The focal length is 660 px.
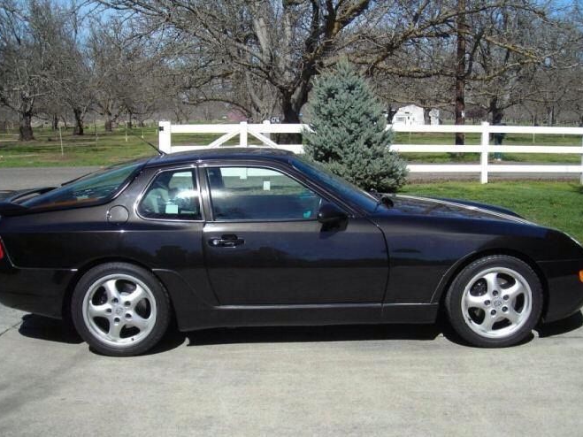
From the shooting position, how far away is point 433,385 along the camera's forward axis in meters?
4.39

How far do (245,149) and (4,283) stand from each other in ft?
7.45

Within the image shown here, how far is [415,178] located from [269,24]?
5.29m

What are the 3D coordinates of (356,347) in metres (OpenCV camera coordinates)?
(0.50, 1.01, 5.16)

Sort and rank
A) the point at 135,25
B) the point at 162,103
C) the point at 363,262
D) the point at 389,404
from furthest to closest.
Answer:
the point at 162,103, the point at 135,25, the point at 363,262, the point at 389,404

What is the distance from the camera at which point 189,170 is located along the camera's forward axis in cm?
522

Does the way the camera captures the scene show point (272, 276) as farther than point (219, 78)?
No

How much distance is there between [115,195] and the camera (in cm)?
511

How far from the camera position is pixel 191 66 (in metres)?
16.5

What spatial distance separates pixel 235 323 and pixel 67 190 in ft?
6.00

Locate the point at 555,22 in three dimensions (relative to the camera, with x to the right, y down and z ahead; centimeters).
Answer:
(619, -460, 1554)

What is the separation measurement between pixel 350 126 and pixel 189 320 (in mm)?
7517

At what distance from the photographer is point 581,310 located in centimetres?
607

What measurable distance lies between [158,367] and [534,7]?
44.8ft

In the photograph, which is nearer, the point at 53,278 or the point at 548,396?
the point at 548,396

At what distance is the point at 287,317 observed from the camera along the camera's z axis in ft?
16.3

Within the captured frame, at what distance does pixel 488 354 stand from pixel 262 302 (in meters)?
1.74

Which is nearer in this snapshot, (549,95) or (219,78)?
(219,78)

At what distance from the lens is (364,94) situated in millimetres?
11952

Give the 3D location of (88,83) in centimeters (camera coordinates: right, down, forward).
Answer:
(-605, -403, 1971)

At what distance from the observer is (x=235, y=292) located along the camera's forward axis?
195 inches

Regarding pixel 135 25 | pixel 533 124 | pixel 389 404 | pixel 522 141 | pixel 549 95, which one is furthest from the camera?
pixel 533 124

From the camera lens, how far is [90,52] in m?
24.3
